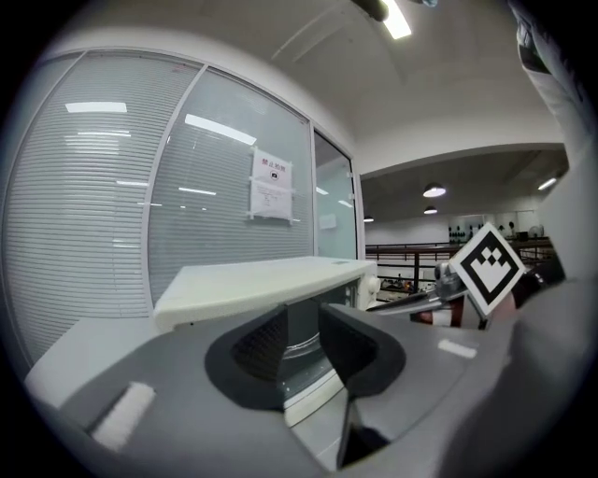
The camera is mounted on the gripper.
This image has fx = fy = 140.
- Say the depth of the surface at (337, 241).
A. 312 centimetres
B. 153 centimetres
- B.
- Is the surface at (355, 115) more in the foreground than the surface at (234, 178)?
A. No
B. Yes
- A.
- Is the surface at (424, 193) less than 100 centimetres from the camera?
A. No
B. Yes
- A.
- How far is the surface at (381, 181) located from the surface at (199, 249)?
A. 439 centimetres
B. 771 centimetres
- A.
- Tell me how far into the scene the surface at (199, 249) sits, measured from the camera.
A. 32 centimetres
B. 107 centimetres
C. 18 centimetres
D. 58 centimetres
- D.
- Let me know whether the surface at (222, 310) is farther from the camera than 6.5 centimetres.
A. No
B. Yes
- B.
